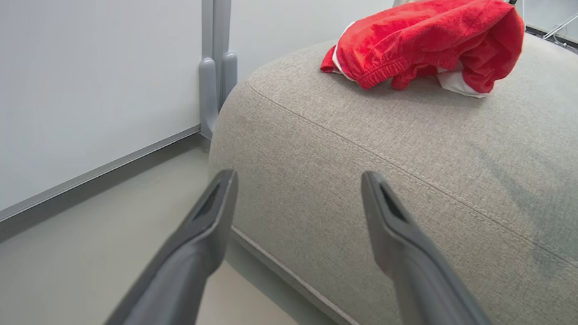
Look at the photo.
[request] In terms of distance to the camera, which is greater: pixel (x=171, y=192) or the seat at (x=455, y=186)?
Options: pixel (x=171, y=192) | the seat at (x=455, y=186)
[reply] pixel (x=171, y=192)
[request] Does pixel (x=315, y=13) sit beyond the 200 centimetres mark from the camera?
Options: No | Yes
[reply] No
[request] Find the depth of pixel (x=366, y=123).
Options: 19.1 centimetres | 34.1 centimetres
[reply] 34.1 centimetres
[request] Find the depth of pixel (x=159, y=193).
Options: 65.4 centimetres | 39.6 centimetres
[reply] 65.4 centimetres
